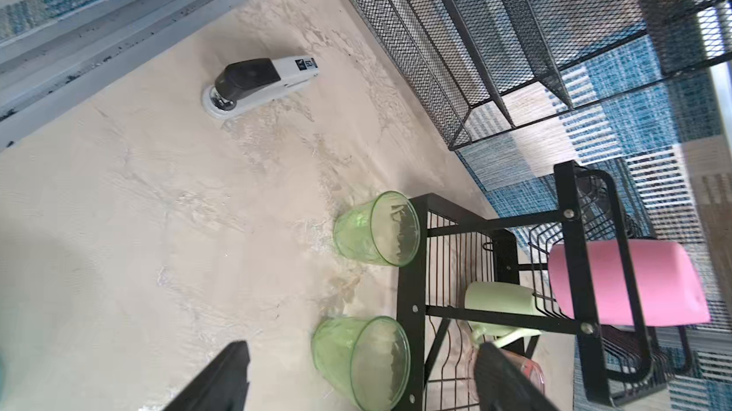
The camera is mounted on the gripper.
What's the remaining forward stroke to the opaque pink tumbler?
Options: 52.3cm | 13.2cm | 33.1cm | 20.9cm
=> 13.2cm
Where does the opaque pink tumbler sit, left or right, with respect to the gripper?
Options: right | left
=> right
